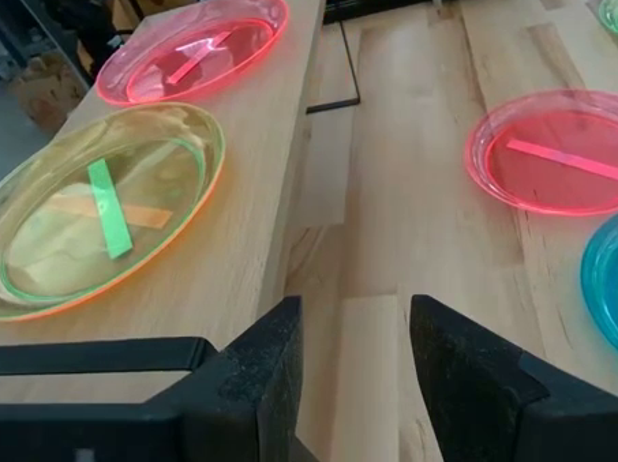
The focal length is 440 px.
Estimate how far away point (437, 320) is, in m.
0.09
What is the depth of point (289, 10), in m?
0.37
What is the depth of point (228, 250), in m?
0.20
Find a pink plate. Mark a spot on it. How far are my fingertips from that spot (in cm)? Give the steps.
Where the fingertips would meet: pixel (363, 310), depth: about 10.9 cm
Pink plate: pixel (188, 55), depth: about 35.3 cm
Ahead = object depth - fingertip depth = 35.3 - 10.9 = 24.4 cm
Right of the fingertips: about -11.6 cm
Down from the fingertips: about -16.4 cm
Distance = sqrt(ahead^2 + right^2 + down^2) = sqrt(24.4^2 + (-11.6)^2 + (-16.4)^2) = 31.6 cm
